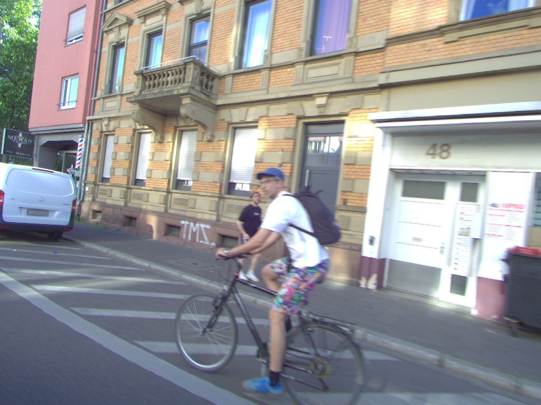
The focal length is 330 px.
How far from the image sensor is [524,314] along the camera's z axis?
500 cm

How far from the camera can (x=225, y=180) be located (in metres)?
10.1

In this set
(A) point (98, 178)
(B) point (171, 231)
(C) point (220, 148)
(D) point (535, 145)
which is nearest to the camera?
(D) point (535, 145)

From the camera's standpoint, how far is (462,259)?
6690 mm

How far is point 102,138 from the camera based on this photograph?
1438 centimetres

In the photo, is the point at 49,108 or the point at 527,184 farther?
the point at 49,108

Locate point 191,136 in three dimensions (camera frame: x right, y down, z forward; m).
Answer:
(-2.67, -2.15, 11.34)

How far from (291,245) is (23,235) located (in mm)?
10452

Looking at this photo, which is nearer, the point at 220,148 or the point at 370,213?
the point at 370,213

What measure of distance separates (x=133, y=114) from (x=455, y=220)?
9.76 metres

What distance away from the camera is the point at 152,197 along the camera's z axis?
463 inches

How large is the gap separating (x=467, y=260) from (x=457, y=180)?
1.57m

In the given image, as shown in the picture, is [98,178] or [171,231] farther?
[98,178]

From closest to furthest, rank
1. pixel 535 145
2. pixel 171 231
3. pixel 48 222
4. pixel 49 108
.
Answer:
pixel 535 145 → pixel 48 222 → pixel 171 231 → pixel 49 108

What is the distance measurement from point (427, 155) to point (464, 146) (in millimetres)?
656

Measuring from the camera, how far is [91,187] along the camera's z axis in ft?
47.1

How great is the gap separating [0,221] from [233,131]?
622 centimetres

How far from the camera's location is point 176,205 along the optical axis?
1134 centimetres

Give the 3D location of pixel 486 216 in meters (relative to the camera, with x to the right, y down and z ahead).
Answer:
(3.95, 0.25, 6.08)

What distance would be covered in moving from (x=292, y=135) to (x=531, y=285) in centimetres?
572

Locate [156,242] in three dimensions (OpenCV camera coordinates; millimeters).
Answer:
(-3820, 1280, 11144)

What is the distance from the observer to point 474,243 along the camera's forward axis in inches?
259

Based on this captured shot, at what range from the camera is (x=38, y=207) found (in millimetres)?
8393
